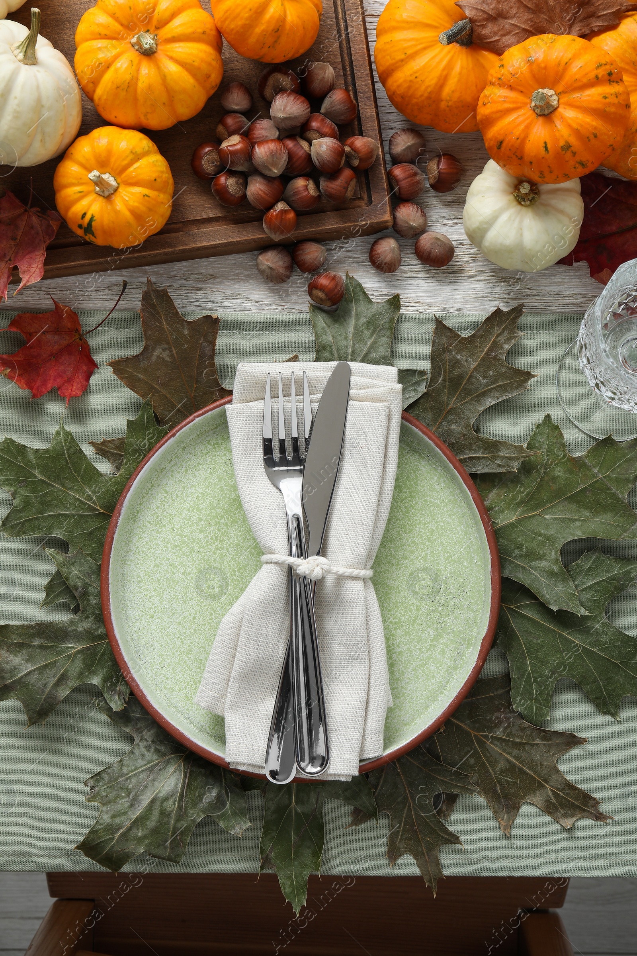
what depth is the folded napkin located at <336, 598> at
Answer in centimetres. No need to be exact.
45 cm
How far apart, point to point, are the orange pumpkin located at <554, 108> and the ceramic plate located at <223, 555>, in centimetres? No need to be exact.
32 cm
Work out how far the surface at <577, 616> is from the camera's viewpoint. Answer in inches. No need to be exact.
20 in
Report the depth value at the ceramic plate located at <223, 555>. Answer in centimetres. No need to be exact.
48 cm
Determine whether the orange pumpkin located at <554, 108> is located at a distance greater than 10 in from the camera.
yes
